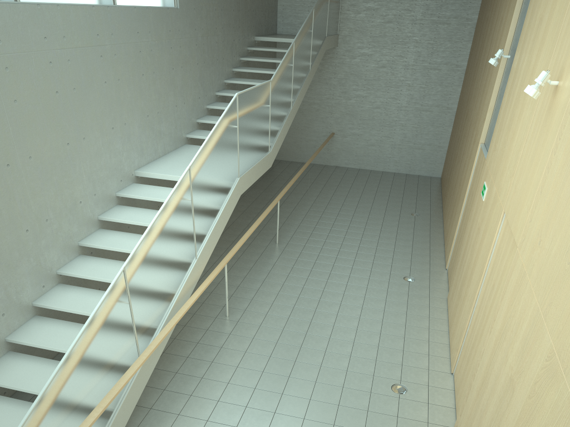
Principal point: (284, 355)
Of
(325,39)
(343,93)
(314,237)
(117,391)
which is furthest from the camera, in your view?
(343,93)

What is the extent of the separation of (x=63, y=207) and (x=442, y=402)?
15.9ft

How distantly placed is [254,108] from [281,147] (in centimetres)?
727

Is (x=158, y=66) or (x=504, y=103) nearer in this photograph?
(x=504, y=103)

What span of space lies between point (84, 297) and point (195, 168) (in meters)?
1.89

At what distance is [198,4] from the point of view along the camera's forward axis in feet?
25.1

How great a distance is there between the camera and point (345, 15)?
11.3 meters

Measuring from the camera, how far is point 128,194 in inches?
249

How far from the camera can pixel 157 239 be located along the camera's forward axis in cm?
449

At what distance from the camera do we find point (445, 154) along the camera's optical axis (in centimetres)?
1245

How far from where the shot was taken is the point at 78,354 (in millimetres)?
3604

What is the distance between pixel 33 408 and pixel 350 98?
12.0 m

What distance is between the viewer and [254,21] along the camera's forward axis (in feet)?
33.5

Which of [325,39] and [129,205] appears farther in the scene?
[325,39]

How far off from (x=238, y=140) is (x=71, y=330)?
10.5ft

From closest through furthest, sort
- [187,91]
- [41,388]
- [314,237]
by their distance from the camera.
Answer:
[41,388] < [187,91] < [314,237]

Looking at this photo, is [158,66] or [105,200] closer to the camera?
[105,200]

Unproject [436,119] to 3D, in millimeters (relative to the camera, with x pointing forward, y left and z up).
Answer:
(12048, -3865, 6010)

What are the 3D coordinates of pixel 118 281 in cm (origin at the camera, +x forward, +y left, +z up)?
(397, 140, 62)

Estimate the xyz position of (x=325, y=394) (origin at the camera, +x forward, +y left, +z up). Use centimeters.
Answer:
(538, -46, -45)

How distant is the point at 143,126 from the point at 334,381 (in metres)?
4.56

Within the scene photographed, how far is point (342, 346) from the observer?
6.16 m

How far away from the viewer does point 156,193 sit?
641 cm
